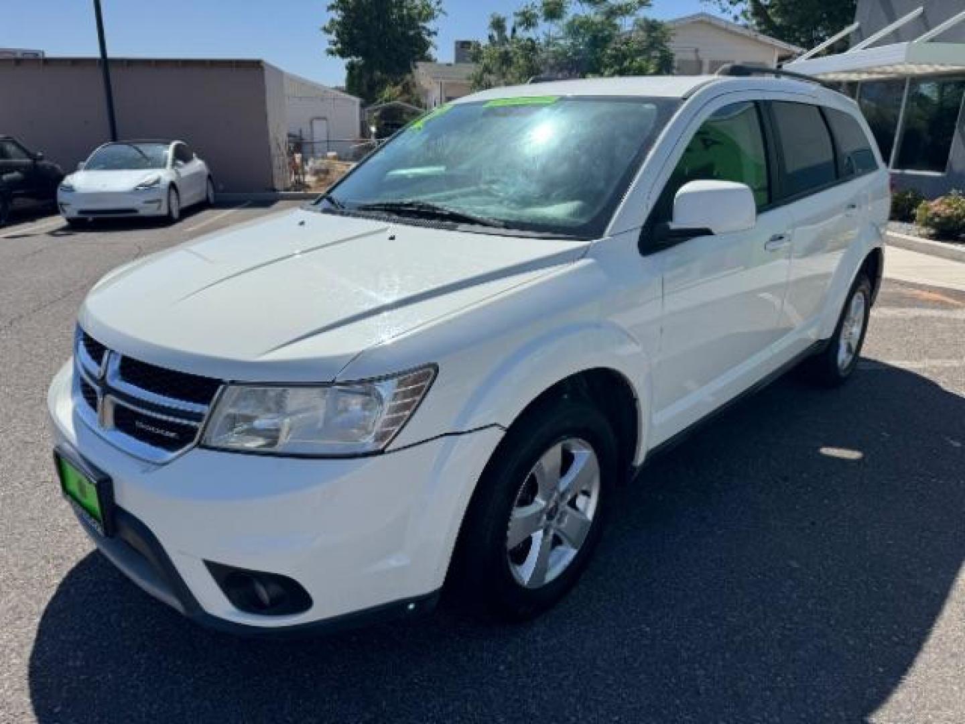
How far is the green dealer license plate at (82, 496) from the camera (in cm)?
219.3
